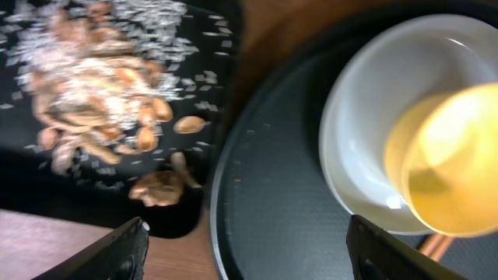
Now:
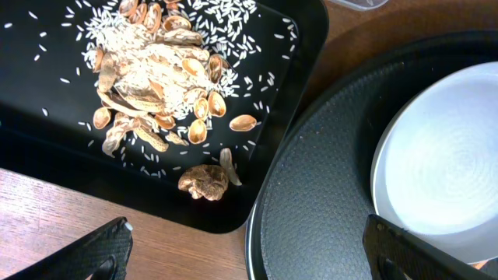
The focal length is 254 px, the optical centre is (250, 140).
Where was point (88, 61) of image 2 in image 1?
[22, 84]
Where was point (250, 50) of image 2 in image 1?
[187, 52]
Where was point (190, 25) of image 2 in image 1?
[120, 35]
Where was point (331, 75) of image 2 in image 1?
[272, 65]
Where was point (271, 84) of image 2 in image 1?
[215, 82]
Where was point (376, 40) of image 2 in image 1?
[311, 24]
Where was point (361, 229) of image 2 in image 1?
[331, 216]
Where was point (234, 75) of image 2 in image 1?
[175, 78]
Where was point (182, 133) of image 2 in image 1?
[133, 143]
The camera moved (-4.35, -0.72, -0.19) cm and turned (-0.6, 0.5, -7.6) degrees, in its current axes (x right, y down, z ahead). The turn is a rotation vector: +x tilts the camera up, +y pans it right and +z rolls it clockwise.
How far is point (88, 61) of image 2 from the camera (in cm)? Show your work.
In image 1: (22, 84)
Lens distortion: small
Corrected for the turn = (22, 84) rotated by (0.6, -0.5, 7.6) degrees = (27, 51)
Parallax in x = 27 - 88 = -61 px
Pixels from centre = 27 - 250 = -223 px
Depth = (focal length × move right - pixels from centre × move ahead) / parallax = (254 × (-4.35) - (-223) × (-0.19)) / (-61) = (-1104.9 - 42.37) / (-61) = -1147.27 / (-61) = 18.8 cm
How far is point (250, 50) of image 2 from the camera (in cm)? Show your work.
In image 1: (187, 52)
Lens distortion: small
Corrected for the turn = (187, 52) rotated by (0.6, -0.5, 7.6) degrees = (197, 41)
Parallax in x = 197 - 250 = -53 px
Pixels from centre = 197 - 250 = -53 px
Depth = (focal length × move right - pixels from centre × move ahead) / parallax = (254 × (-4.35) - (-53) × (-0.19)) / (-53) = (-1104.9 - 10.07) / (-53) = -1114.97 / (-53) = 21.0 cm
